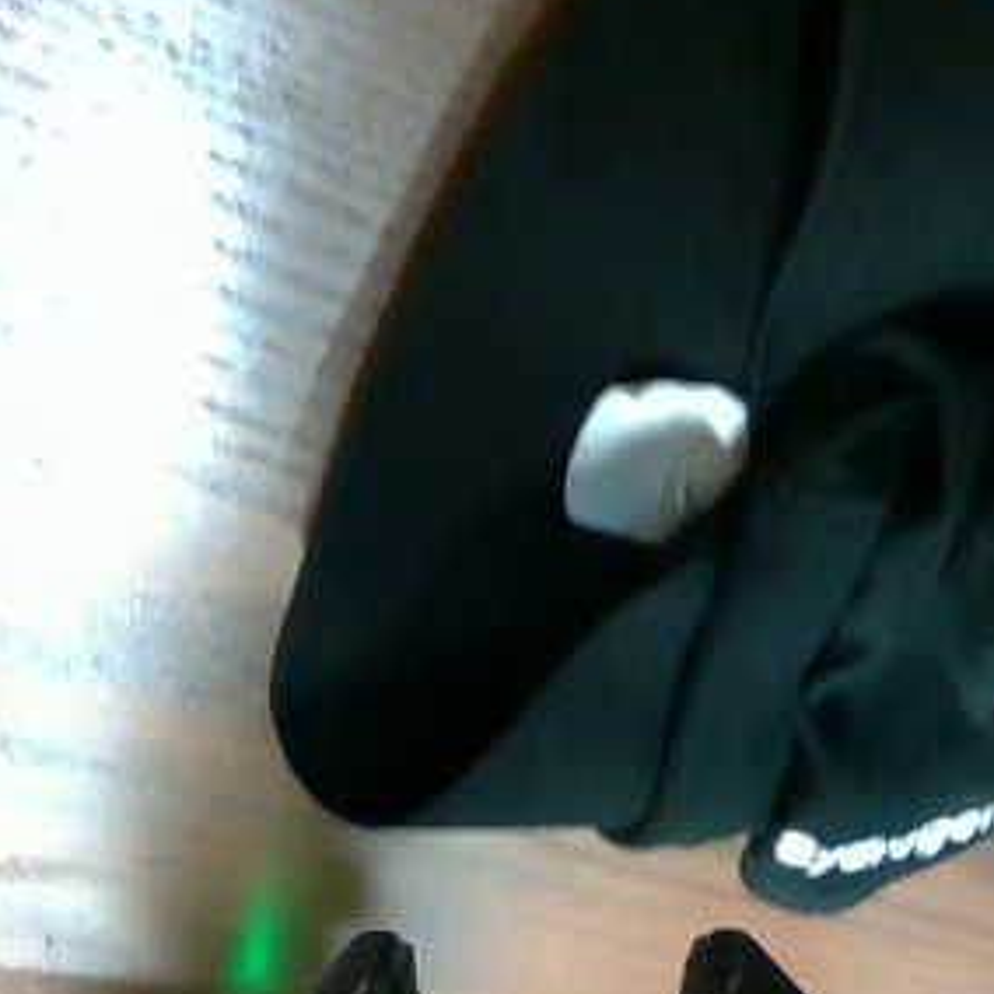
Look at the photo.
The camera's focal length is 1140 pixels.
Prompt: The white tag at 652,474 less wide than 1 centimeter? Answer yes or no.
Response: no

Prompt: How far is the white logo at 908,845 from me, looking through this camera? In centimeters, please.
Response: 21.6

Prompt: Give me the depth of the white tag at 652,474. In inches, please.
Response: 6.9

